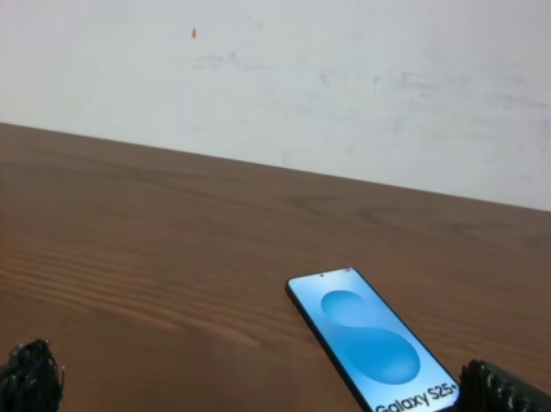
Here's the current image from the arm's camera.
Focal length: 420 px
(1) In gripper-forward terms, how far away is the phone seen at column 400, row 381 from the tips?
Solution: That'd be 15.0 centimeters.
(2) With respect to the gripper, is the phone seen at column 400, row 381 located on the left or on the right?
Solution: Right, no doubt.
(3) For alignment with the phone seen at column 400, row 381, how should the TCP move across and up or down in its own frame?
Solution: Go 10.1 centimeters right and 15.3 centimeters down.
